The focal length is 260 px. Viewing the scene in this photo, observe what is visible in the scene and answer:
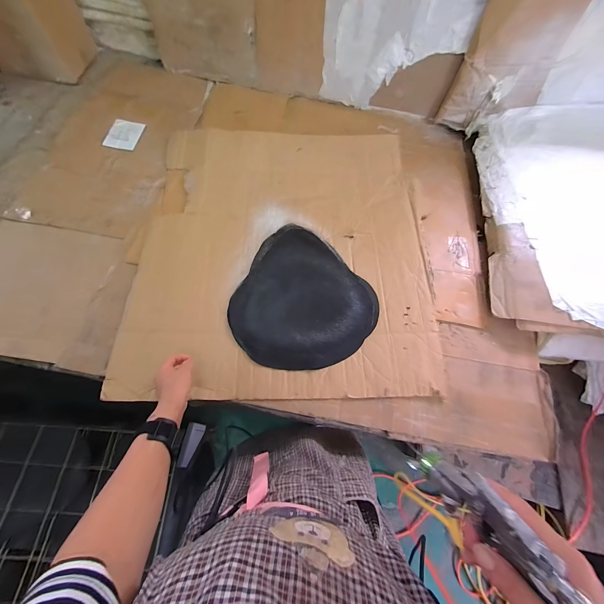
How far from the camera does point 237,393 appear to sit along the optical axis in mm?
610

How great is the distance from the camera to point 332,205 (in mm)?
823

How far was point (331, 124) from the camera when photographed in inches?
41.15

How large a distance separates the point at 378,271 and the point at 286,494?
572 mm

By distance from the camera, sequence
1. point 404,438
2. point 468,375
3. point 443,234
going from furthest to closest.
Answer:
point 443,234
point 468,375
point 404,438

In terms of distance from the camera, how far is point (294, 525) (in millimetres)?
268

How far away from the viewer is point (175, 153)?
2.851 feet

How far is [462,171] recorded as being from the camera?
94.4 centimetres

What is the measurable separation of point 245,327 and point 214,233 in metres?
0.31

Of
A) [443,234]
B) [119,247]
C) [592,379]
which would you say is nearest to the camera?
[119,247]

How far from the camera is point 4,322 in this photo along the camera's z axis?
66.3 centimetres

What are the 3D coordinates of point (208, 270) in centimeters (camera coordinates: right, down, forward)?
(-25.7, -8.7, 72.0)

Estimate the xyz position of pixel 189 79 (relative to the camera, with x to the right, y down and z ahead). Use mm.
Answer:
(-452, -895, 1050)

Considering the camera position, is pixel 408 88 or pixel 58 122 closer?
pixel 58 122

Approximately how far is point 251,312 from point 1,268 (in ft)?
2.28

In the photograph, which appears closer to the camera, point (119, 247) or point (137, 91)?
point (119, 247)

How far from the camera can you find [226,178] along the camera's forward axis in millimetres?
822

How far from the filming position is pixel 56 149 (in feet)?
2.81

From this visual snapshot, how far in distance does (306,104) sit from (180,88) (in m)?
0.49

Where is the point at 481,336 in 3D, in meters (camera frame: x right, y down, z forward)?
(0.475, 0.092, 0.690)

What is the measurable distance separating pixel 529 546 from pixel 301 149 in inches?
39.14

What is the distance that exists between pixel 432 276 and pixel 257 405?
1.916 ft
